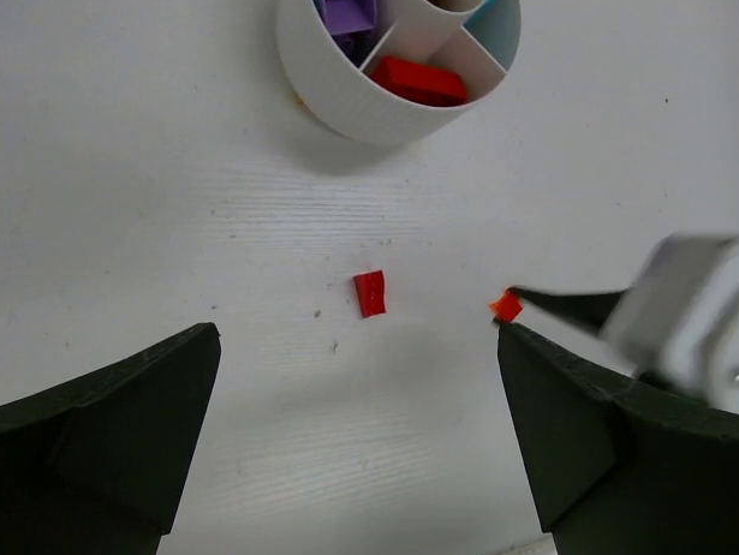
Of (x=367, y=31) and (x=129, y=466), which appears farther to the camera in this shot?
(x=367, y=31)

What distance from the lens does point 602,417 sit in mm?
81

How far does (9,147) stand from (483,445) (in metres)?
0.386

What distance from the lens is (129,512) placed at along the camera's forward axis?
0.098 meters

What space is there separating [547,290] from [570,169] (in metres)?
0.119

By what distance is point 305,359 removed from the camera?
1.086ft

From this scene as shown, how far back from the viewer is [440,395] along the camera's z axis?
370 millimetres

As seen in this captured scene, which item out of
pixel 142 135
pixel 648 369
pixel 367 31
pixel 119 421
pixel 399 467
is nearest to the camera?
pixel 119 421

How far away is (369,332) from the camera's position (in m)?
0.351

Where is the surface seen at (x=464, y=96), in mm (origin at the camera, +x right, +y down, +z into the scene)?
(63, -121, 313)

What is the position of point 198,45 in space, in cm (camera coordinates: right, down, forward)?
(-11.6, -15.8, 31.8)

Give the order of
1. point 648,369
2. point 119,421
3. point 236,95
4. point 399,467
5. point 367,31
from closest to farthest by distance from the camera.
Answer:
point 119,421, point 648,369, point 367,31, point 236,95, point 399,467

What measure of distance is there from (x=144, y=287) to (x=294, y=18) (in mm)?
186

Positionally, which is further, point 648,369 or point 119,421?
point 648,369

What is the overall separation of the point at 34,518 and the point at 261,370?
250mm

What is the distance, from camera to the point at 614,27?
481mm

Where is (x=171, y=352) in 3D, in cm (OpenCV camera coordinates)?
(-5.0, 1.9, 11.8)

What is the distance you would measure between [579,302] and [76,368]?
285 mm

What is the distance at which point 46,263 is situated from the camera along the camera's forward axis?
0.275 metres

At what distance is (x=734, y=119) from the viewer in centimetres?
55.2

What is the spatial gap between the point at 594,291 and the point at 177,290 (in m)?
0.365

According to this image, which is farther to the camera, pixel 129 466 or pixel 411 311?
pixel 411 311

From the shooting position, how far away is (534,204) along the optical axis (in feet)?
1.384
